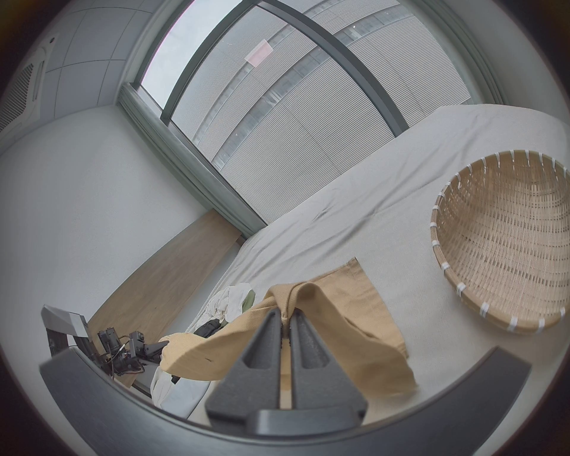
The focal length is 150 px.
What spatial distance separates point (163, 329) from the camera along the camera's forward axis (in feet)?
2.165

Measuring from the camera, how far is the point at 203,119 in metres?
1.147

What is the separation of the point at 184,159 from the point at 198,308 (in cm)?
124.1

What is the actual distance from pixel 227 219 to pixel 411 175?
1423mm

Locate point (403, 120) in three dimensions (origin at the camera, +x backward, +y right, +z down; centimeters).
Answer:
(-70.2, 77.2, -69.9)

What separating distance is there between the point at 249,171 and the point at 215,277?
951 millimetres

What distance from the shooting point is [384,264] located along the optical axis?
26.3 centimetres

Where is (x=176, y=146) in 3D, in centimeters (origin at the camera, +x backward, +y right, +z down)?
(-112.6, -98.7, -74.9)

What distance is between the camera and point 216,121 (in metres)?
1.136

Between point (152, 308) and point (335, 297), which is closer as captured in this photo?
point (335, 297)

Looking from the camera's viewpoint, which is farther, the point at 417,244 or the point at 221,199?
the point at 221,199

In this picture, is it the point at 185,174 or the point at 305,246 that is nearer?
the point at 305,246

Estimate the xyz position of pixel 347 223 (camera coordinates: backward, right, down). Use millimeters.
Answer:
(-471, 202, -15)

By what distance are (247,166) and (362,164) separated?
0.947m

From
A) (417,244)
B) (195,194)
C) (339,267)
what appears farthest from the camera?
(195,194)

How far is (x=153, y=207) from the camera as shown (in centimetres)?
105.0

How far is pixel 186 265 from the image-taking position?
0.987 metres

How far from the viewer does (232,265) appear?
1169mm

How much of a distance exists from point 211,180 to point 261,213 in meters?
0.557

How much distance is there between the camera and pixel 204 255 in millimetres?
1139

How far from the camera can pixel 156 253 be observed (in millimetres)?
869

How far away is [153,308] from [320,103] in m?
1.747

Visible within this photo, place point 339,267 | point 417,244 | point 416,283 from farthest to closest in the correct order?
point 339,267 > point 417,244 > point 416,283
